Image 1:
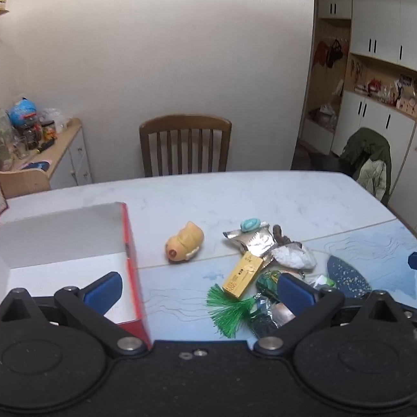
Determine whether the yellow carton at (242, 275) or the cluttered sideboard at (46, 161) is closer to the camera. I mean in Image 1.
The yellow carton
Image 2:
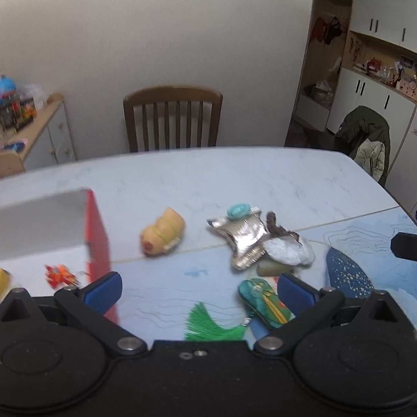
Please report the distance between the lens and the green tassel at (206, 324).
29.6 centimeters
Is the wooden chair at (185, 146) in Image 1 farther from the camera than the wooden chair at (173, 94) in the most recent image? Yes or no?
Yes
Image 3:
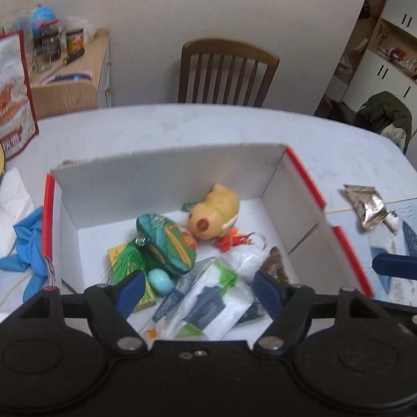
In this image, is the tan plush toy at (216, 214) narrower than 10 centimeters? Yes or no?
Yes
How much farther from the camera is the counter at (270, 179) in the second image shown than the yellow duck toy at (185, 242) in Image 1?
13.3 centimeters
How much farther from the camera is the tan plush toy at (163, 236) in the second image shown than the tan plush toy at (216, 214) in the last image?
7.7 centimeters
